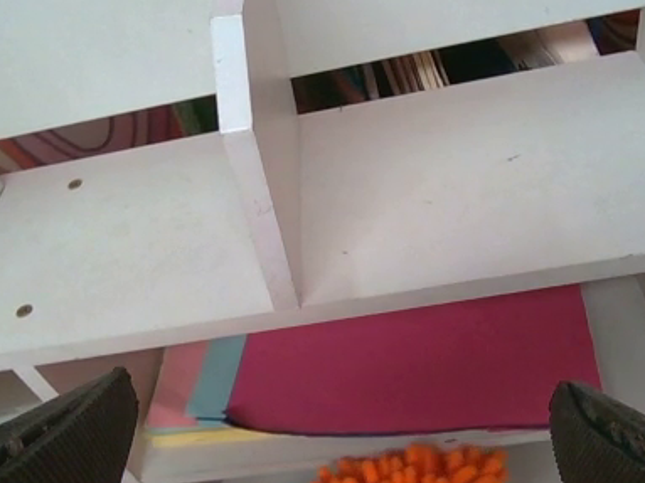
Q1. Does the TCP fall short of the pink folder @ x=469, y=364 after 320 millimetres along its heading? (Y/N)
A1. N.

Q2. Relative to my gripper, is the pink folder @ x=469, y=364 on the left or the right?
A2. Right.

